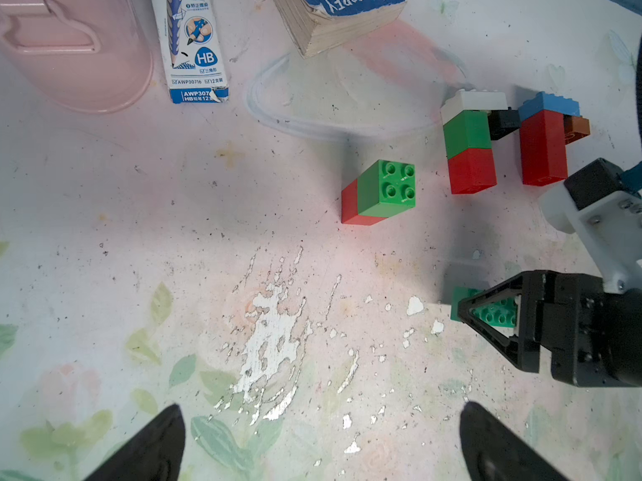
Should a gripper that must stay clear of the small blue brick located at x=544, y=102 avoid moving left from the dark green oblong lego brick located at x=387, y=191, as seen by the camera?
no
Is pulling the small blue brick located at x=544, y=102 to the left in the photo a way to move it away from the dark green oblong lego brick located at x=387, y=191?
no
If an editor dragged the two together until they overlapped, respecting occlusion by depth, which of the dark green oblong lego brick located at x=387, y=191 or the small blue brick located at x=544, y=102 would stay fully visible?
the dark green oblong lego brick
